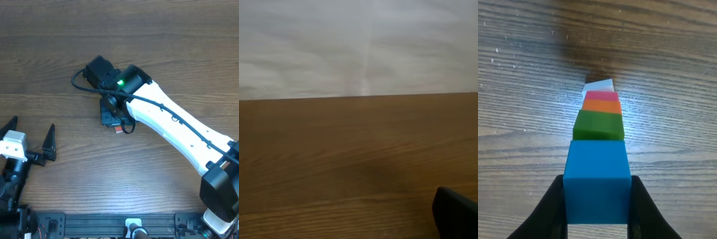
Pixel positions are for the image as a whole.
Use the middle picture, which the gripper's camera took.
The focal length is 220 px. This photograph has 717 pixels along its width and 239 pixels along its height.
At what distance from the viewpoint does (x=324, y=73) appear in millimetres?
624

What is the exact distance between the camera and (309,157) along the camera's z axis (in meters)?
0.396

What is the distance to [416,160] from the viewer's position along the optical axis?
436 millimetres

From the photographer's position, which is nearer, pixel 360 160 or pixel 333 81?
pixel 360 160

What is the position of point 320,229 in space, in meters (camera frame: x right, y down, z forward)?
(-0.050, 0.143, 0.274)

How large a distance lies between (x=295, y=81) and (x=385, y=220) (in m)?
0.449

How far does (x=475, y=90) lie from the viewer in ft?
2.773

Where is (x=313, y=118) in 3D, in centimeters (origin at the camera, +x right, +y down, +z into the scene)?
(-11.3, -0.3, 53.1)

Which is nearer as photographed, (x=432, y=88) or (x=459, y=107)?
(x=459, y=107)

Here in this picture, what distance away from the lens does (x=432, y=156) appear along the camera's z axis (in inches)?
17.91

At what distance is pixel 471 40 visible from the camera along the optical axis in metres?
0.732

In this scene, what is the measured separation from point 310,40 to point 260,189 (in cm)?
40.8

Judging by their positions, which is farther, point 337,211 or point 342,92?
point 342,92

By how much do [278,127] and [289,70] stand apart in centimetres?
19.1

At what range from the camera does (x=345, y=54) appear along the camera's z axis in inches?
24.25

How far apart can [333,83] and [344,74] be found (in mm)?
45

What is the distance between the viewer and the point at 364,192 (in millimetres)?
343

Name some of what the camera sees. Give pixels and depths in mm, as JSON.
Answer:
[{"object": "pale wall", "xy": [319, 46], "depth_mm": 582}]
